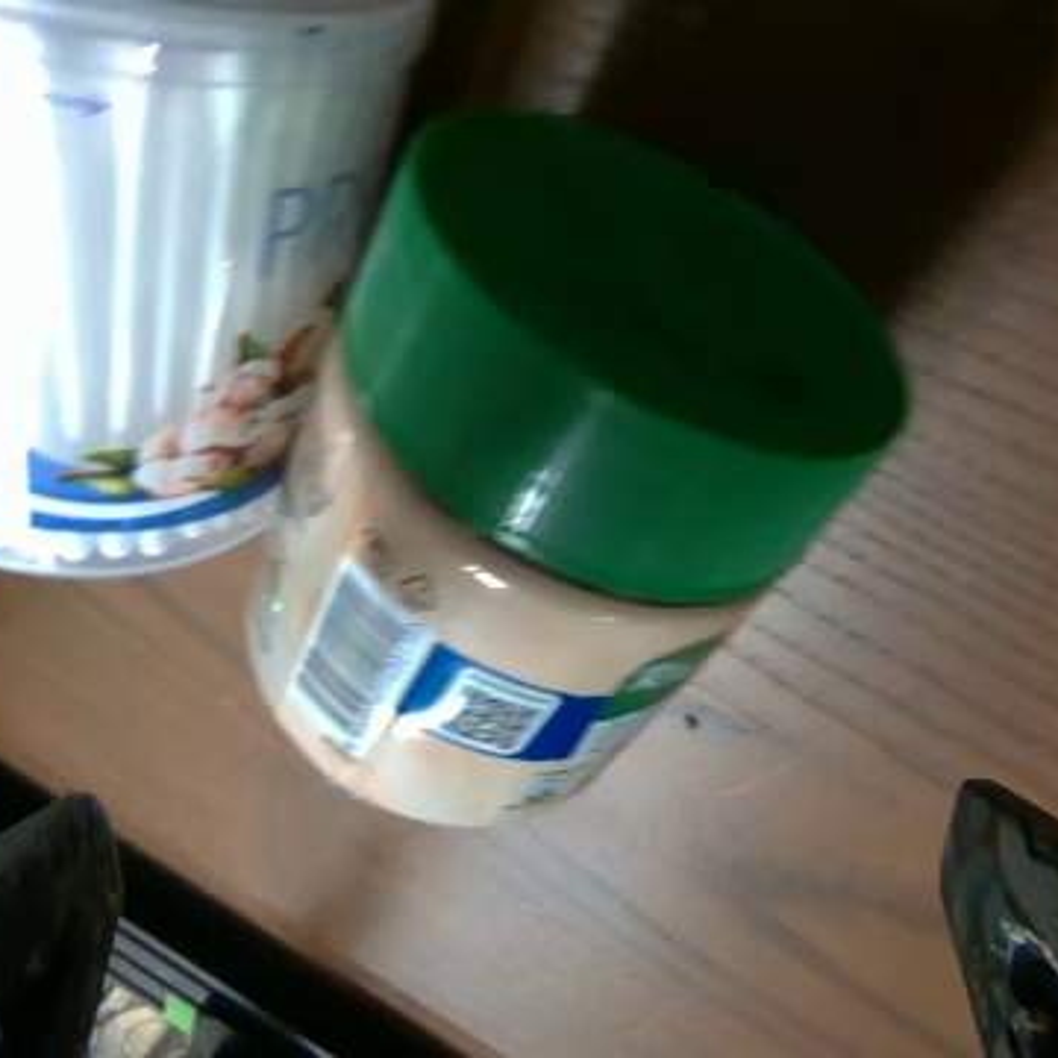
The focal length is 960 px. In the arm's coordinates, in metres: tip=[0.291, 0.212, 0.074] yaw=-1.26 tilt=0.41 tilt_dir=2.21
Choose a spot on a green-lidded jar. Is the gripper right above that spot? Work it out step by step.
Green-lidded jar: pixel (609, 415)
Where the gripper would land: (596, 705)
Error right in the picture ≈ 0.001 m
Error up in the picture ≈ 0.042 m
Picture right, in the arm's axes = (cos(yaw), sin(yaw)) = (cos(-1.26), sin(-1.26)) = (0.306, -0.952)
Picture up, in the arm's axes = (-sin(yaw), cos(yaw)) = (0.952, 0.306)
Move = error right × picture right + error up × picture up = 0.001 × (0.306, -0.952) + 0.042 × (0.952, 0.306) = (0.040, 0.012) m
New position = tip + move = (0.291, 0.212) + (0.040, 0.012) = (0.331, 0.224) m
Distance to move = √(0.040² + 0.012²) = 0.042 m
Lined up (within 0.02 m)? 0.042 ≥ 0.02, so no
